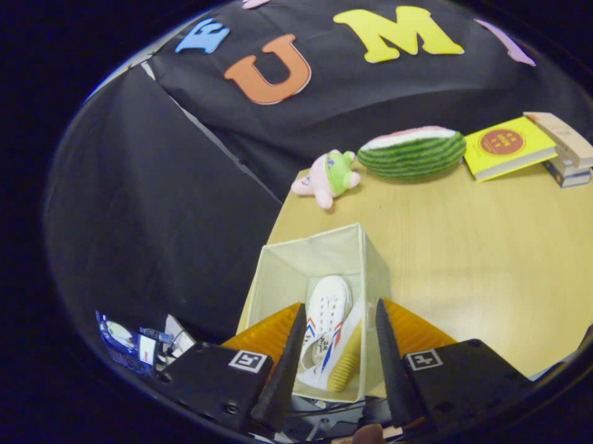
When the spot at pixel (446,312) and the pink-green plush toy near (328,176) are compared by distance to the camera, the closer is the spot at pixel (446,312).
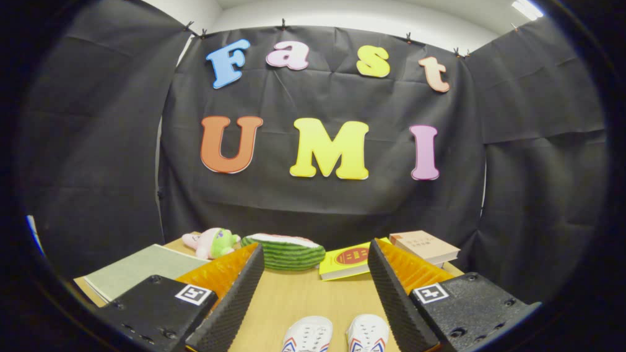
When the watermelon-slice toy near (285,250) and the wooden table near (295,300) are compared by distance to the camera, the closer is the wooden table.
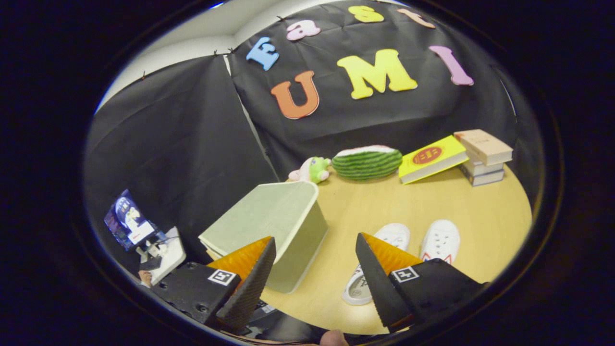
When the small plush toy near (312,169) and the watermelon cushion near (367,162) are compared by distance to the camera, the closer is the watermelon cushion.
